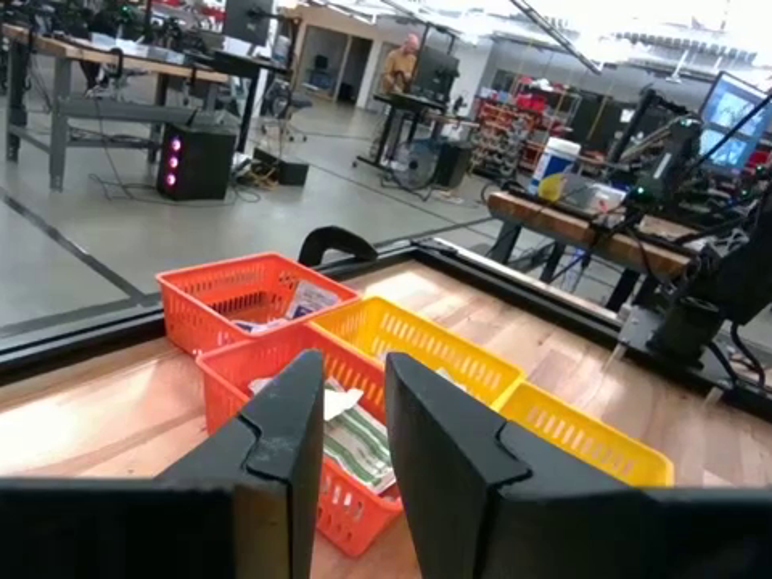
**Is the orange basket @ (217, 291) on the right-hand or left-hand side of the yellow basket @ (589, 439) in this picture?**
left

**Picture the gripper moving 110 millimetres forward the way it points: would its fingertips end up past the yellow basket @ (589, 439)?**
no

**To get the yellow basket @ (589, 439) to the orange basket @ (217, 291), which way does it have to go in the frame: down or up?**
up

